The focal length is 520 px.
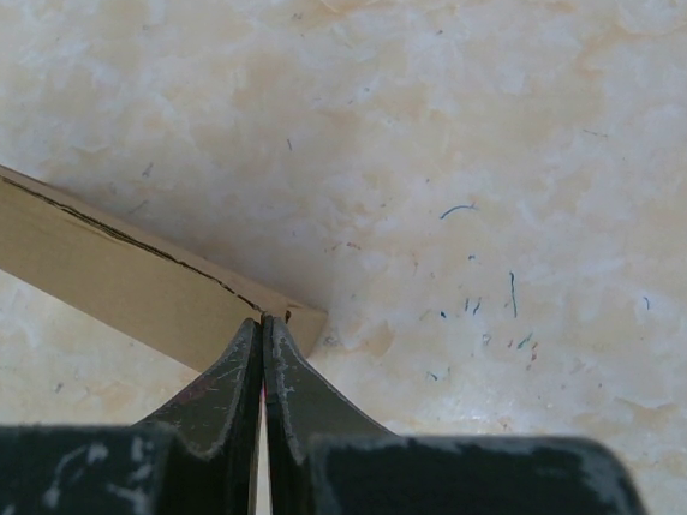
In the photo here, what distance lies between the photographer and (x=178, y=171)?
313mm

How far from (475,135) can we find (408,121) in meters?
0.04

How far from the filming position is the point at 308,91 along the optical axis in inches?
12.40

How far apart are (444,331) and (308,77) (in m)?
0.17

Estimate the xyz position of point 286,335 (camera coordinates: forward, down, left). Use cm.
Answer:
(12.6, 1.9, 1.4)

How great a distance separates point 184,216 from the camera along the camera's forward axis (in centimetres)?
30.9

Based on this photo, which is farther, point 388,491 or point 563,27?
point 563,27

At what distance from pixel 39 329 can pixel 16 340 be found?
0.056ft

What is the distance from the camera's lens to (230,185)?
31.0 centimetres

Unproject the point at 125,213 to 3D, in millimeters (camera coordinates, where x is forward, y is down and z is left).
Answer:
(311, -28, 137)

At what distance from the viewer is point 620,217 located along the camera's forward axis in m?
0.30

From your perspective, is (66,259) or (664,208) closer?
(66,259)

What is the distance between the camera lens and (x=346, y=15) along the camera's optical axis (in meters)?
0.32

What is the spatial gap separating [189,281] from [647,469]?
0.25 m

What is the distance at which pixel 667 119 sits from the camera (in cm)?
30.3

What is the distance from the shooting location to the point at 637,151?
0.989 feet

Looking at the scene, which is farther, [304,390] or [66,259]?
[66,259]

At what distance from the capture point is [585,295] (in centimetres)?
29.3

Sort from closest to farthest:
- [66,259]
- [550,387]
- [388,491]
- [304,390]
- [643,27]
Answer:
1. [388,491]
2. [304,390]
3. [66,259]
4. [550,387]
5. [643,27]

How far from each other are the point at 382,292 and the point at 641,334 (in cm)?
13.5

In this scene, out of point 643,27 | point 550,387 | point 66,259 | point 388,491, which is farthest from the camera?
point 643,27

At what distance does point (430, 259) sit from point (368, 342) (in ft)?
0.19

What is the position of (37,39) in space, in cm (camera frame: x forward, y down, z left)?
(32.9, -15.0, 20.9)
